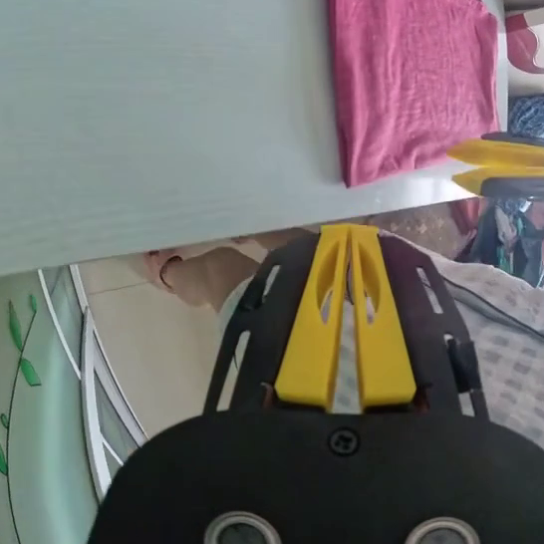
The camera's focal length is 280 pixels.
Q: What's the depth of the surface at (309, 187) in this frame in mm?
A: 270mm
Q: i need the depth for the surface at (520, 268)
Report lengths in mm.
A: 878mm
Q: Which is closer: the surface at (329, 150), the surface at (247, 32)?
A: the surface at (247, 32)
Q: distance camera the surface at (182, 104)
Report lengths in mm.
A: 190mm
